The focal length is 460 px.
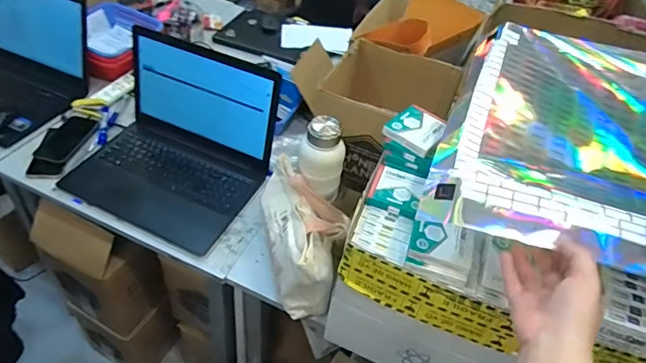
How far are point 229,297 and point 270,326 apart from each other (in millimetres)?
184

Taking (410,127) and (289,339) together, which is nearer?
(410,127)

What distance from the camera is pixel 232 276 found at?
87.5 cm

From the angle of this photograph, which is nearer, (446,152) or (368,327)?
(446,152)

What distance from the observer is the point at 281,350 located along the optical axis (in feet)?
3.99

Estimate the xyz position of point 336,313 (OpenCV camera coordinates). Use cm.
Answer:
(2.0, 20.9, 73.9)

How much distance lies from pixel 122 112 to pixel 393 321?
866 mm

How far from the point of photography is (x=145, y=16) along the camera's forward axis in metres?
1.44

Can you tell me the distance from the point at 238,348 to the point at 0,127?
77.6 centimetres

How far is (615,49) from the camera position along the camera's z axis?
2.129 ft

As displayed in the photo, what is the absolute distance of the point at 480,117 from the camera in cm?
59.0

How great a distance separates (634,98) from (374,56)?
519 millimetres

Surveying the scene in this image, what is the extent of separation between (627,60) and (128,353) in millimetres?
1404

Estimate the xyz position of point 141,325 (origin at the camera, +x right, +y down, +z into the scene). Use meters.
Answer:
(-0.500, 0.396, 1.267)

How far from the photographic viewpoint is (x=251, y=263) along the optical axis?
0.90 meters

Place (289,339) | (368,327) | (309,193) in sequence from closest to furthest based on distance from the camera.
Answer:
(368,327)
(309,193)
(289,339)

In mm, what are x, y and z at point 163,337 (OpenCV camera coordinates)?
(-497, 485, 1434)

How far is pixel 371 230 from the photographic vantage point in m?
0.67

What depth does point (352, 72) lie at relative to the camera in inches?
40.80

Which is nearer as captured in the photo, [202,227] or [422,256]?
[422,256]

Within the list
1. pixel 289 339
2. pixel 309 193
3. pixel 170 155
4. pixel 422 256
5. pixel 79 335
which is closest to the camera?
pixel 422 256

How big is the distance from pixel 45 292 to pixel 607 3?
5.808 feet

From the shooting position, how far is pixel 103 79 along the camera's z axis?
1264 mm
